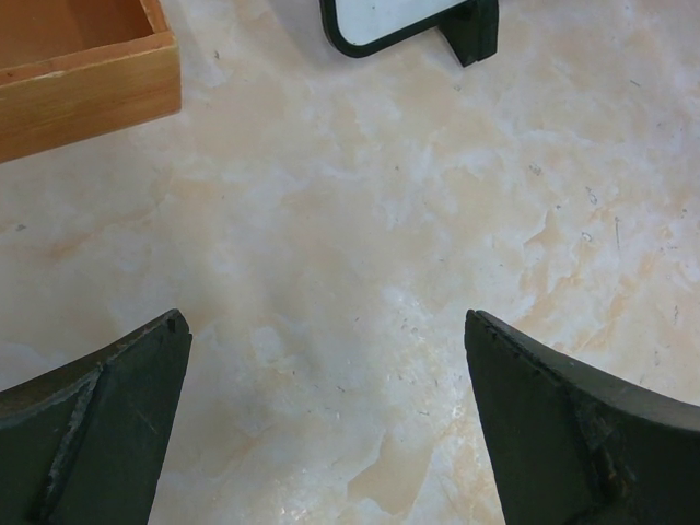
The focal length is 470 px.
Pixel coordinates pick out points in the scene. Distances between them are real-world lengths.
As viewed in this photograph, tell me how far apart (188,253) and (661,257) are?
10.25 inches

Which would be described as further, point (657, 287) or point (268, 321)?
point (657, 287)

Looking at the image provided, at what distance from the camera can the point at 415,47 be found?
25.9cm

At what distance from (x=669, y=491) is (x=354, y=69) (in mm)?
226

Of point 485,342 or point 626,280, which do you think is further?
point 626,280

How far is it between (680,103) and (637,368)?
0.18 metres

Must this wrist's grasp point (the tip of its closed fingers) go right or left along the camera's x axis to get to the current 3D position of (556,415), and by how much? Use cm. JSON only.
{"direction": "right", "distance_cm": 4.8}

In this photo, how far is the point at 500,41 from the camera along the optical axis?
0.28m

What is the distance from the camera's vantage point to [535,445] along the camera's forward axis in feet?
0.33

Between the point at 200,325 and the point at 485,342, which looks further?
the point at 200,325

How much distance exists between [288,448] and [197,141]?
0.14 metres

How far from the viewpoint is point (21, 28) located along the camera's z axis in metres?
0.19

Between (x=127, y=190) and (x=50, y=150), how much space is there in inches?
1.39

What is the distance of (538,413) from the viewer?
10.1cm

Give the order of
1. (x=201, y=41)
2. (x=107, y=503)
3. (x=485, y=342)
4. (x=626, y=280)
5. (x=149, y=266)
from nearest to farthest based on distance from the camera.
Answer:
(x=107, y=503) < (x=485, y=342) < (x=149, y=266) < (x=201, y=41) < (x=626, y=280)

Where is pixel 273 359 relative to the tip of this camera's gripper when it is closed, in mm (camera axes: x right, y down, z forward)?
(-25, 22, 52)

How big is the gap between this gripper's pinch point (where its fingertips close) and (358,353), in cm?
6.8

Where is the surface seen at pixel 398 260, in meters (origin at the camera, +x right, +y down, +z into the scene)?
(0.023, -0.001, 0.229)

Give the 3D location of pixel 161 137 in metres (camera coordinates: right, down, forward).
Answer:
(-0.085, -0.056, 0.207)

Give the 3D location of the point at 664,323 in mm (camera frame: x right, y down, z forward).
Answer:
(174, 34, 269)

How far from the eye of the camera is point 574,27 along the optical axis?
298 mm

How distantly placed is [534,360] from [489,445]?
3.9cm

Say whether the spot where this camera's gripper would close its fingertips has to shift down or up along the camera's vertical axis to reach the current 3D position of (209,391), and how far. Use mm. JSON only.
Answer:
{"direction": "down", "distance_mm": 33}

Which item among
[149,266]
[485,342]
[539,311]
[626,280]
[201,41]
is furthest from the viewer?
[626,280]

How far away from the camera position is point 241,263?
20.6 cm

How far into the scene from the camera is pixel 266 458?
0.19m

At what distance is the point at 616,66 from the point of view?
11.88 inches
